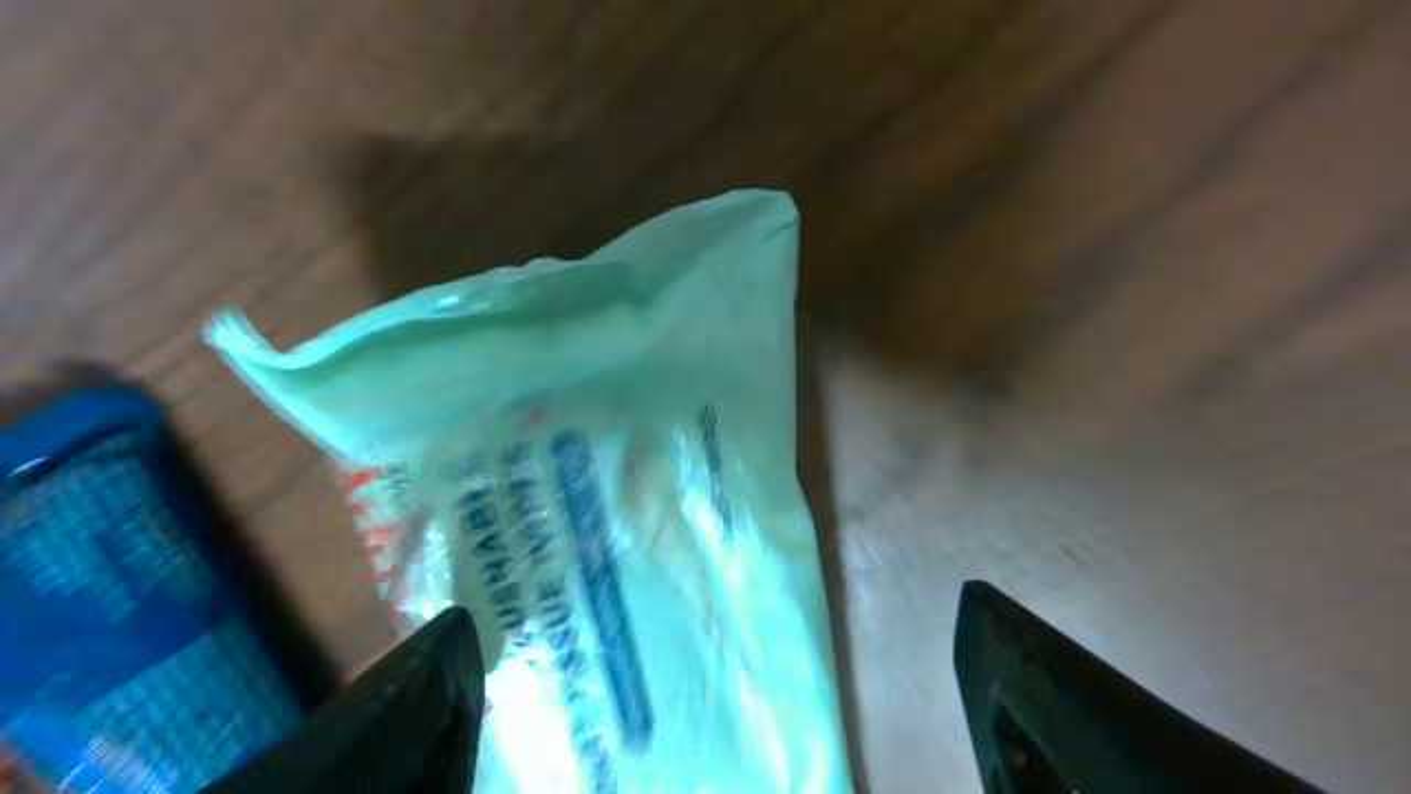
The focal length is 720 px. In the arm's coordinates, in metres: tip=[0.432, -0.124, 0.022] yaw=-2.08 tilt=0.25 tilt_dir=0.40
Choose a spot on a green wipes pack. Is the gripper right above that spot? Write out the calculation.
Green wipes pack: pixel (545, 406)
Spot straight below the gripper: (722, 581)
Offset right in the image ≈ -0.026 m
Offset up in the image ≈ 0.029 m
Image right, in the arm's axes = (cos(yaw), sin(yaw)) = (cos(-2.08), sin(-2.08)) = (-0.487, -0.873)
Image up, in the arm's axes = (-sin(yaw), cos(yaw)) = (0.873, -0.487)
Move = offset right · image right + offset up · image up = -0.026 · (-0.487, -0.873) + 0.029 · (0.873, -0.487) = (0.038, 0.009) m
New position = tip + move = (0.432, -0.124) + (0.038, 0.009) = (0.470, -0.115) m
Length of the move = √(0.038² + 0.009²) = 0.039 m
Lined up (within 0.02 m)? 0.039 ≥ 0.02, so no
